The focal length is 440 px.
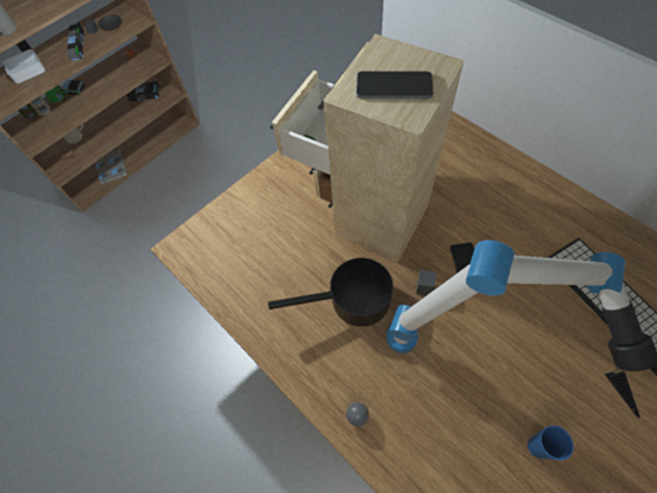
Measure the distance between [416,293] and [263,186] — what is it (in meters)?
0.613

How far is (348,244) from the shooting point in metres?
1.355

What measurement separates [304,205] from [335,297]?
33.9 cm

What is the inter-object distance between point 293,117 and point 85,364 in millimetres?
1568

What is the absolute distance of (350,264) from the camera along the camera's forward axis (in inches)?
49.03

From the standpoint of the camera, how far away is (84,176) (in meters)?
2.493

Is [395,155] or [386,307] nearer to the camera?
[395,155]

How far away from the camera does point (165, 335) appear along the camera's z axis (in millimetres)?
2029

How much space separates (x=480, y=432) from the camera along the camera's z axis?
42.64 inches

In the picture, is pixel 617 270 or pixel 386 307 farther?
pixel 386 307

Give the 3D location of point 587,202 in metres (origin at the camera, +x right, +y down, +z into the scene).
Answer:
(0.805, -0.137, 1.381)

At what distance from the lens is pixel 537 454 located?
3.325ft

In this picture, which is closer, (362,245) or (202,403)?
(362,245)

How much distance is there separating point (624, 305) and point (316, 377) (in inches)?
28.49

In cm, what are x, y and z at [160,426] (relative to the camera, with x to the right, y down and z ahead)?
(-69.7, 74.4, 183.9)

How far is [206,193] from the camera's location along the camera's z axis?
94.71 inches

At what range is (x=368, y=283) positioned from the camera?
1286 mm
